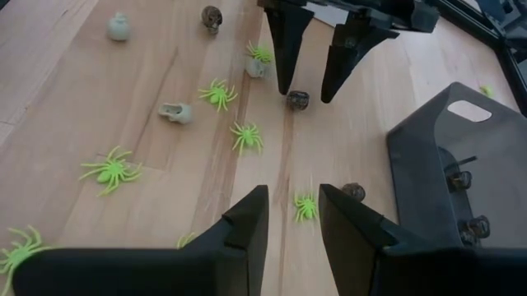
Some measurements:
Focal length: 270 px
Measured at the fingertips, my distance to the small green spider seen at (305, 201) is 12.0 cm.
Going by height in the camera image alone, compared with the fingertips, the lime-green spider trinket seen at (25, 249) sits lower.
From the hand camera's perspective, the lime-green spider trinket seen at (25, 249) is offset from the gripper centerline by 4.4 cm down.
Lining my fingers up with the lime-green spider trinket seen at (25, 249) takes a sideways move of 13.8 cm left.
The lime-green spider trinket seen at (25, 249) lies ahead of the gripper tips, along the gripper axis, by 1.7 cm.
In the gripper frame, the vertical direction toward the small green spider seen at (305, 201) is down.
